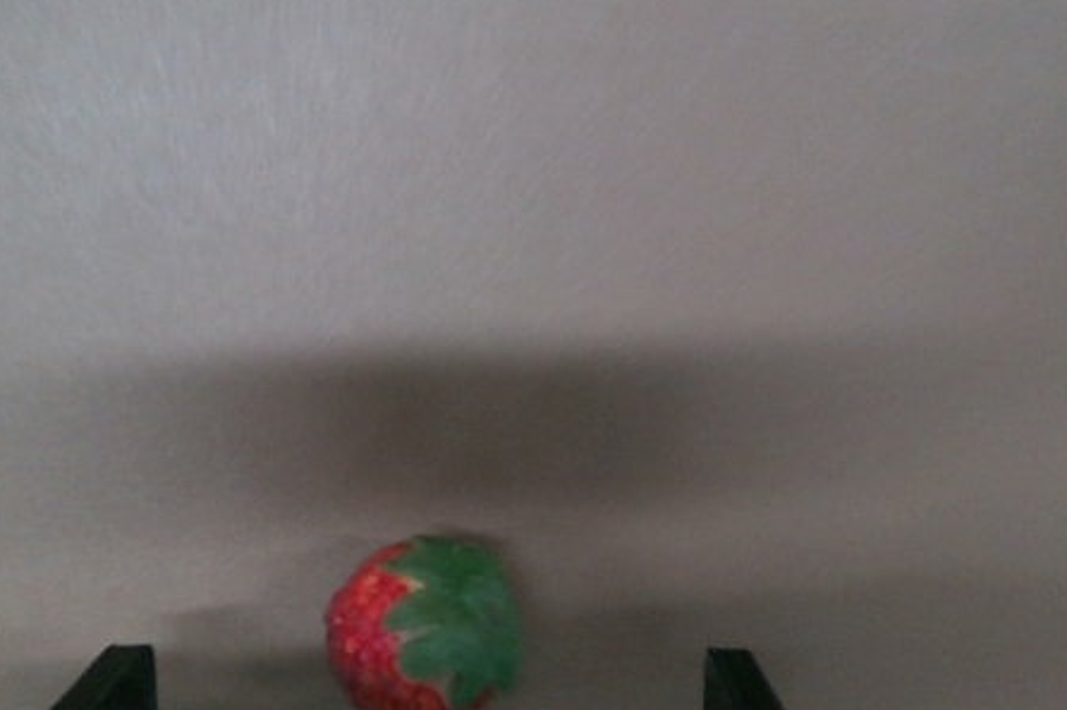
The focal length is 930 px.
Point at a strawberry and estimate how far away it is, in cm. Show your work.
Position in the image: (422, 629)
Edges: (334, 668), (512, 600)
Size in the image = √((512 − 334)² + (668 − 600)²) = 191 px
Real size ≈ 3.5 cm
Distance from the camera = focal length × real size / size in the image = 930 × 3.5 / 191 = 17.0 cm
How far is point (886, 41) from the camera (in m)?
0.183
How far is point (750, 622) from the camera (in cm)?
18.8
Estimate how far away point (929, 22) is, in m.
0.183
